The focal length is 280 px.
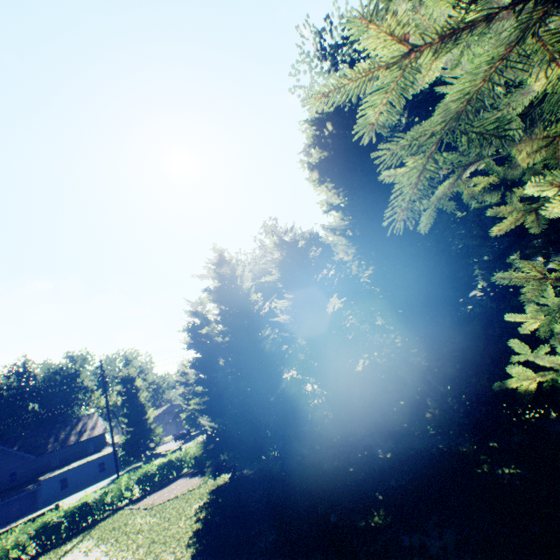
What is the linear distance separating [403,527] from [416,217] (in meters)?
9.50

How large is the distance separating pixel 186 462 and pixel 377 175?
91.8 feet

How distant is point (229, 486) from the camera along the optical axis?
53.8 feet

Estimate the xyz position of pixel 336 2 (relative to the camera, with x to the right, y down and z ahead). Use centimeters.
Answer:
(355, -1747, 1761)

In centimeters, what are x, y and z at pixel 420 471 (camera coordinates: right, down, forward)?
(500, 681, 998)

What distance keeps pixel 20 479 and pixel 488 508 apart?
6232cm

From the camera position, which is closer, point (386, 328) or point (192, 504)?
point (386, 328)

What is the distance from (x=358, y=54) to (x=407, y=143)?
21746mm

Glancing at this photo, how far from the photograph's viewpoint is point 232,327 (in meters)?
16.6

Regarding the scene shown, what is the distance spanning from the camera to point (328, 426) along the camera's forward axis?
11.8 metres

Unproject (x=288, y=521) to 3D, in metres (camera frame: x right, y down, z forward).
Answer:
(0.30, 8.58, 9.96)

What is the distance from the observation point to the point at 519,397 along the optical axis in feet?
14.5

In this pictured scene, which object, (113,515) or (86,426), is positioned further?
(86,426)

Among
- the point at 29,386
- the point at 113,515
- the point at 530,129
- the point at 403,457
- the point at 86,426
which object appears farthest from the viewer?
the point at 29,386

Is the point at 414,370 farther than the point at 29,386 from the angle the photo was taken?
No

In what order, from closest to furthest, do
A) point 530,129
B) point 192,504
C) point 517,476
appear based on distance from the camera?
point 530,129 → point 517,476 → point 192,504

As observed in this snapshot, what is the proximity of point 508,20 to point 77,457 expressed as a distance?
6703cm

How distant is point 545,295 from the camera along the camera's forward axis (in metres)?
3.98

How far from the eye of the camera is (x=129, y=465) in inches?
1950

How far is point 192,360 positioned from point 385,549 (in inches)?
561

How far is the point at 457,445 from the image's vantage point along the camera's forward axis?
35.2 ft

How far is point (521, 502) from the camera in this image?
263 inches

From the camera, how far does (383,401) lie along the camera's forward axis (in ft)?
36.5
